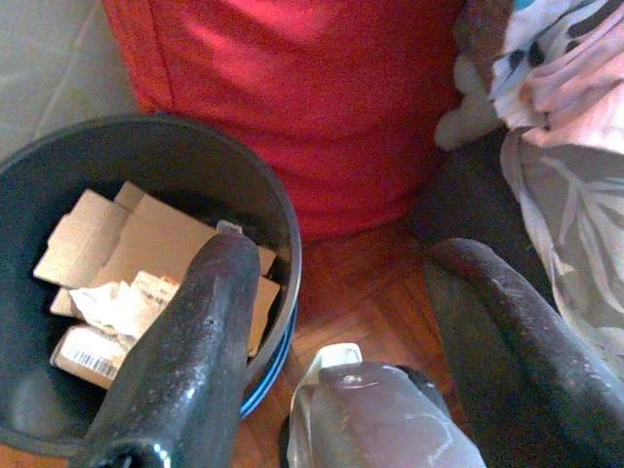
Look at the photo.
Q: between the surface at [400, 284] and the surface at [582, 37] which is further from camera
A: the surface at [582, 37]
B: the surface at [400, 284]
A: B
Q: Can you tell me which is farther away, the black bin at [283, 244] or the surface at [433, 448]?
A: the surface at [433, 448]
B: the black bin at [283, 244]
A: B
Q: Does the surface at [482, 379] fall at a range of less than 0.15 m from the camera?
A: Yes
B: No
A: A
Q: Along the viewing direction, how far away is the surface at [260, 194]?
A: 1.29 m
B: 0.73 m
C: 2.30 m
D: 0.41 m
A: D
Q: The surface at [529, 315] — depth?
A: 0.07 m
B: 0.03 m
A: A
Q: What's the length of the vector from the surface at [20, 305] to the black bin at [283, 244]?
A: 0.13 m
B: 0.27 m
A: B
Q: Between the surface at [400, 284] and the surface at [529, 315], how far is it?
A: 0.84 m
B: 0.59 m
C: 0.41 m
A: B
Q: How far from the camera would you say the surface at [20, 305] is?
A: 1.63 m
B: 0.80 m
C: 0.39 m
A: C
